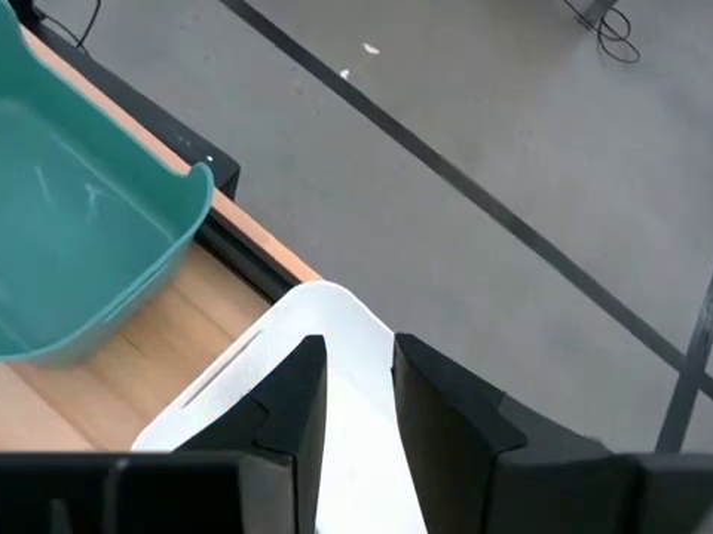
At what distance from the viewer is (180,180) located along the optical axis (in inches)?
10.84

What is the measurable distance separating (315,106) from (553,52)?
115.2 cm

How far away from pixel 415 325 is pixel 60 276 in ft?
3.667

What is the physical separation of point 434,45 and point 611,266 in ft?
3.328

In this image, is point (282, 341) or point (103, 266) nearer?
point (282, 341)

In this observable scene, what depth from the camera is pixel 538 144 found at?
5.914 ft

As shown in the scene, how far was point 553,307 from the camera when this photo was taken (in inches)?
59.83

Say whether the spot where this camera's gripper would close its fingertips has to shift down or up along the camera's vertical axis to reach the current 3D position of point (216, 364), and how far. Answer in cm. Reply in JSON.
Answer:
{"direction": "down", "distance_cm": 2.6}

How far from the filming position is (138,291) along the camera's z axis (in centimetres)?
23.9

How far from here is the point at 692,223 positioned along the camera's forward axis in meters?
1.912

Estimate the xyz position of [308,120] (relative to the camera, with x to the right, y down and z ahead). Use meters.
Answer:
(-0.153, -0.454, 1.491)

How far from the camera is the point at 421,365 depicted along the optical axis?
88mm

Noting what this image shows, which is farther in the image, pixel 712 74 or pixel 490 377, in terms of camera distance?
pixel 712 74

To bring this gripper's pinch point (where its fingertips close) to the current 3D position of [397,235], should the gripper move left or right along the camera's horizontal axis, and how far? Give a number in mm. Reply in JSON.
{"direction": "right", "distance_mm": 114}

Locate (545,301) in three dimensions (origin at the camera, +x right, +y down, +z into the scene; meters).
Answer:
(0.575, 0.107, 1.521)

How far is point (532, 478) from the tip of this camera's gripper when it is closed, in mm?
58

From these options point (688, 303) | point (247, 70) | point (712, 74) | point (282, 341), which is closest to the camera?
point (282, 341)

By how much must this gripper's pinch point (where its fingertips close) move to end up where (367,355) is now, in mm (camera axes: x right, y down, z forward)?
(4, 30, 159)

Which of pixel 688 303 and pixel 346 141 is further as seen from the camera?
pixel 688 303

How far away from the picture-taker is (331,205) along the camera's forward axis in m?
1.397

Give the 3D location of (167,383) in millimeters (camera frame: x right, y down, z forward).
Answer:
(-114, 70, 280)

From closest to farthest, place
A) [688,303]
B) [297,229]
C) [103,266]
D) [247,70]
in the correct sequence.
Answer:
[103,266] < [297,229] < [247,70] < [688,303]

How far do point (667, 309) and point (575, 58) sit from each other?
111.2cm

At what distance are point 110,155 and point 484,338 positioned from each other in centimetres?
124.2

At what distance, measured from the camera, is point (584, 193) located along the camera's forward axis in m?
1.778

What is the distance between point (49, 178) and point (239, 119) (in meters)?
1.182

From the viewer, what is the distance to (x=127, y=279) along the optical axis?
0.951 ft
